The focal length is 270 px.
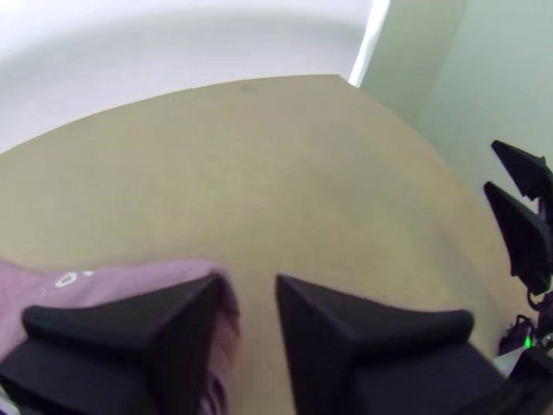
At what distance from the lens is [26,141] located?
10.94 inches

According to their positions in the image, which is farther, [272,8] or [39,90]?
[272,8]

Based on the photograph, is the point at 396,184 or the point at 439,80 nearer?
the point at 396,184

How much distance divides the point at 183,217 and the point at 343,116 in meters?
0.366

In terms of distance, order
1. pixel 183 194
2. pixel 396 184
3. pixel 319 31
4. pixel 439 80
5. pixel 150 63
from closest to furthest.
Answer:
pixel 183 194
pixel 396 184
pixel 150 63
pixel 319 31
pixel 439 80

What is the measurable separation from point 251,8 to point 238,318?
23.24 inches

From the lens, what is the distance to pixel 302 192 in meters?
0.325

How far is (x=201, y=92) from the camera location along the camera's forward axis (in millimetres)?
435

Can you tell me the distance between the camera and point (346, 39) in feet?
2.324

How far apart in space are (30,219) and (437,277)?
1.660 feet

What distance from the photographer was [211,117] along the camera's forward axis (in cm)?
38.8

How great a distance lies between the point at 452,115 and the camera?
135.9 cm

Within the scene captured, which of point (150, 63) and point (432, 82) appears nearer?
point (150, 63)

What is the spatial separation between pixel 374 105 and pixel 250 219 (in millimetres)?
459

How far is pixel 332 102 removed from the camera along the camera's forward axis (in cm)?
51.1

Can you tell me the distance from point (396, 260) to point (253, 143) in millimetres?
246

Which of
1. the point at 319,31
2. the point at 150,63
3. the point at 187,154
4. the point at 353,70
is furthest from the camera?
the point at 353,70

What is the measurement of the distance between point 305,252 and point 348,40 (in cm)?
76.6

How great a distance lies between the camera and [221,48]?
0.502 meters

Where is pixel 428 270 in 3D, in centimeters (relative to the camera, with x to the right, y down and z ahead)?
(19.7, 7.9, 29.2)

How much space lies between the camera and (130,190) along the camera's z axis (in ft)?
0.883

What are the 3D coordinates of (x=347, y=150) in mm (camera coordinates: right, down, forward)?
(115, -91, 409)

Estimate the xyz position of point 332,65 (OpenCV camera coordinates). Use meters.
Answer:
(0.194, -0.460, 0.765)
